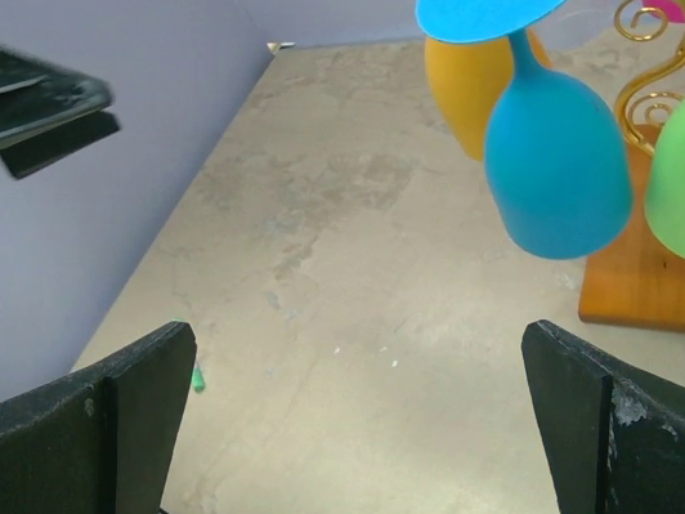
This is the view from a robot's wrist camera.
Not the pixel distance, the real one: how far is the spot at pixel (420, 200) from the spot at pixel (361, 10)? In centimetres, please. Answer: 38.0
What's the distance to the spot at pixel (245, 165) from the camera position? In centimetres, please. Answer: 85.9
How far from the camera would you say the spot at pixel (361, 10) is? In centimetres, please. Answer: 86.4
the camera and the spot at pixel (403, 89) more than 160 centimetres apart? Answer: no
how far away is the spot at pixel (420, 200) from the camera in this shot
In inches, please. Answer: 25.7
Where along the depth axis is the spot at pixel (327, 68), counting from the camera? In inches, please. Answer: 35.2
